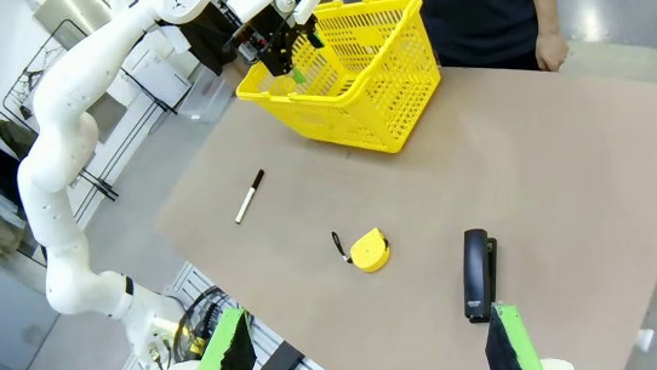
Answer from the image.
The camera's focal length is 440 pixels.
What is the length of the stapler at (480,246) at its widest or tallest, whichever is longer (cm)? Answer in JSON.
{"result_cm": 11.8}
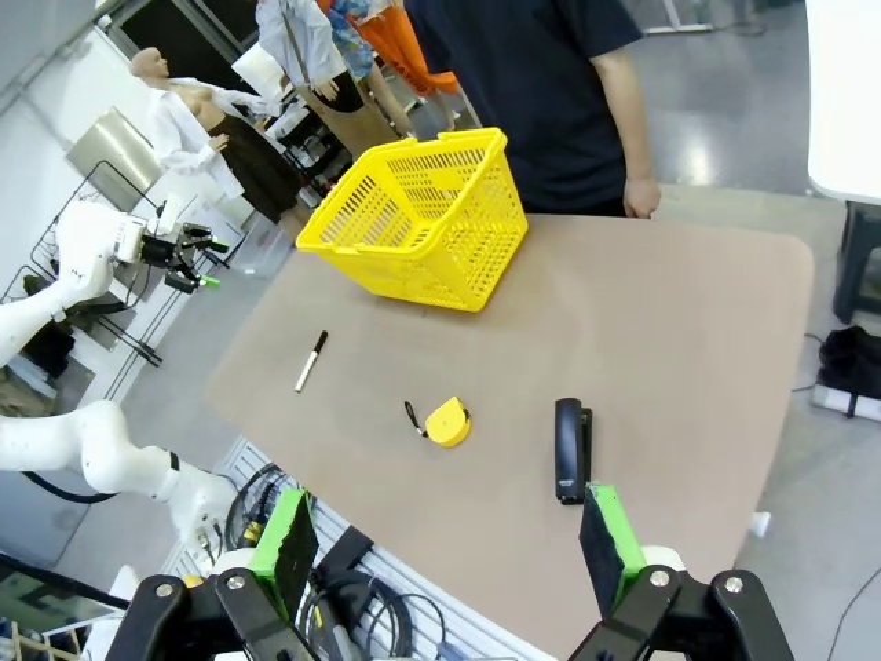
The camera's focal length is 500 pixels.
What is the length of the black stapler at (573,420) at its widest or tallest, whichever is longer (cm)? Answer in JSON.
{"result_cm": 11.8}
